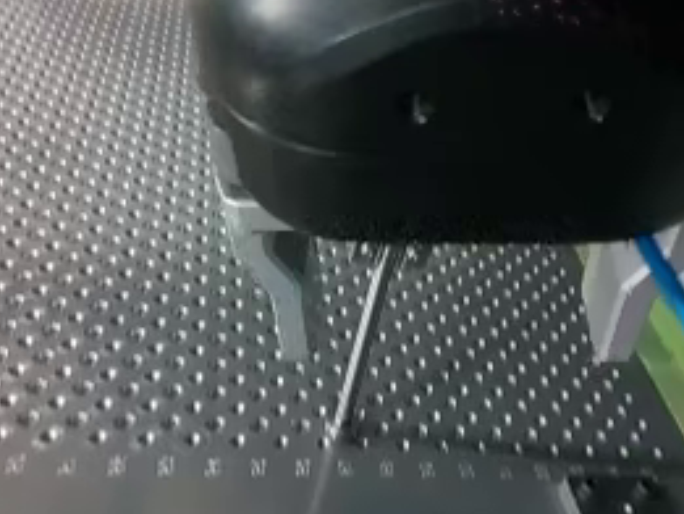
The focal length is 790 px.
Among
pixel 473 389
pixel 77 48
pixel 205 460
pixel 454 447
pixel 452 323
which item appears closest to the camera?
pixel 205 460

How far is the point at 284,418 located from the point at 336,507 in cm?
5.6

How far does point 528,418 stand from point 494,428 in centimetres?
2.3

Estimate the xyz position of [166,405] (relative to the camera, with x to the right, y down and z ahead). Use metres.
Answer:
(-0.082, 0.070, 0.379)

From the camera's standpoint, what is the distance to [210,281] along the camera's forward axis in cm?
46.0

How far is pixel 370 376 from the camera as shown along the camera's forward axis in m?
0.423

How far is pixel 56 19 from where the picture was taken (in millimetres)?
717

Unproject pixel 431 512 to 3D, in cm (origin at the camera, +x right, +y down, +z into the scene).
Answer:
(4.0, 11.6, 35.3)

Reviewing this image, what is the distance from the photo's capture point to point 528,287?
515 millimetres

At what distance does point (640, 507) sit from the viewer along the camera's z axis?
1.219 ft

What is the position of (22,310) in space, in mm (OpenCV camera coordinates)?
(-160, 27, 413)

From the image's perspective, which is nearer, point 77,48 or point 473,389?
point 473,389

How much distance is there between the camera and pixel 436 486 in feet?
1.199

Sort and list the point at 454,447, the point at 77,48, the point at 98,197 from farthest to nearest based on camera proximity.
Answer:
the point at 77,48, the point at 98,197, the point at 454,447

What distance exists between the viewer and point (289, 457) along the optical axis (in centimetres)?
36.5

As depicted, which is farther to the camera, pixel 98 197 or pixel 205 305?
pixel 98 197

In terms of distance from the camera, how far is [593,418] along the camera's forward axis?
0.422 metres

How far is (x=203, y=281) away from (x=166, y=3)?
1.409 ft

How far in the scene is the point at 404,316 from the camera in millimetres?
468

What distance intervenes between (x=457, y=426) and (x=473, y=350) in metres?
0.064

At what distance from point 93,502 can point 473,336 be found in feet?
0.748

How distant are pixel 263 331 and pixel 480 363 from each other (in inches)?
4.83

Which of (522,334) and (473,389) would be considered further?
(522,334)
